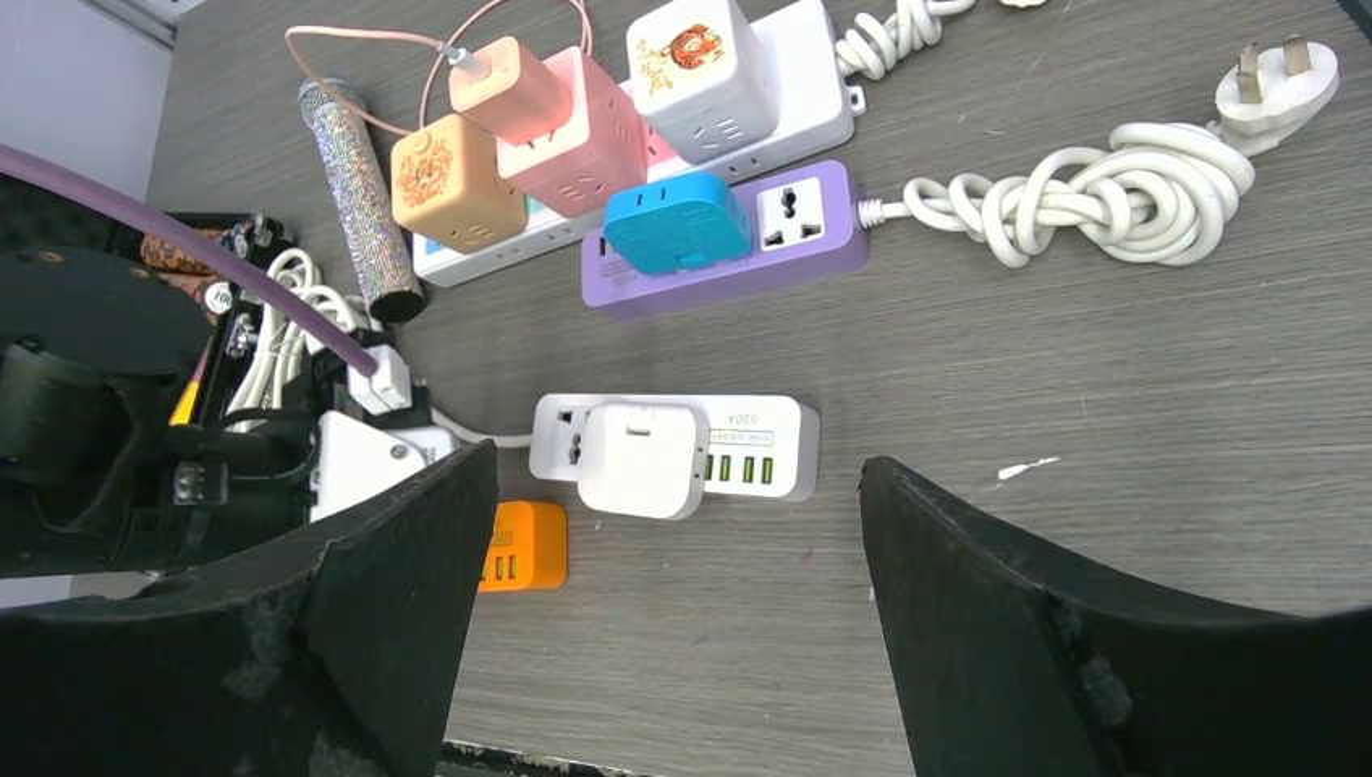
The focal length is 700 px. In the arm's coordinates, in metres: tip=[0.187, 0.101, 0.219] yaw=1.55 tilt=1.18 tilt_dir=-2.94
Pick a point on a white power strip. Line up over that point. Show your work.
White power strip: at (821, 104)
Where the gripper would land: (891, 521)
Offset right in the image ≈ -0.015 m
Offset up in the image ≈ 0.210 m
Image right, in the arm's axes = (cos(yaw), sin(yaw)) = (cos(1.55), sin(1.55)) = (0.021, 1.000)
Image up, in the arm's axes = (-sin(yaw), cos(yaw)) = (-1.000, 0.021)
Move = offset right · image right + offset up · image up = -0.015 · (0.021, 1.000) + 0.210 · (-1.000, 0.021) = (-0.210, -0.011) m
New position = tip + move = (0.187, 0.101) + (-0.210, -0.011) = (-0.023, 0.090) m
Length of the move = √((-0.210)² + (-0.011)²) = 0.210 m
Already lined up (within 0.02 m)? 0.210 ≥ 0.02, so no
